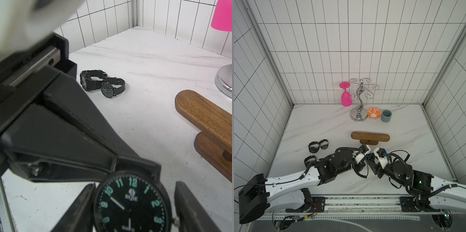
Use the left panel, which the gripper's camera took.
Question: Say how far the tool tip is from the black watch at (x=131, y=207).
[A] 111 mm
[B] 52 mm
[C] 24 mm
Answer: C

